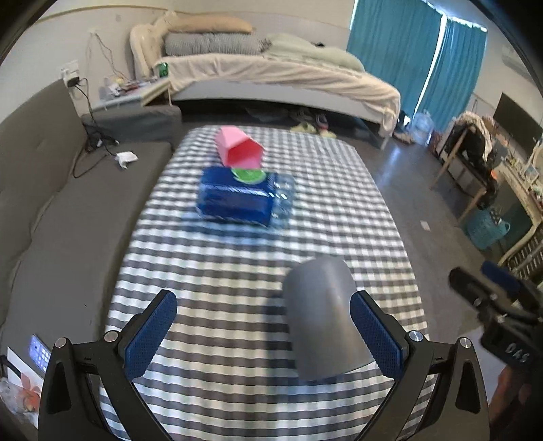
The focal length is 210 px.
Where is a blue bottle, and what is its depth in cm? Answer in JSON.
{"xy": [251, 196], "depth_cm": 22.4}
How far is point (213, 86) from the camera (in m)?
1.21
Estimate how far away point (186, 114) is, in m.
1.60
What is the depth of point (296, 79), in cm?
118.9
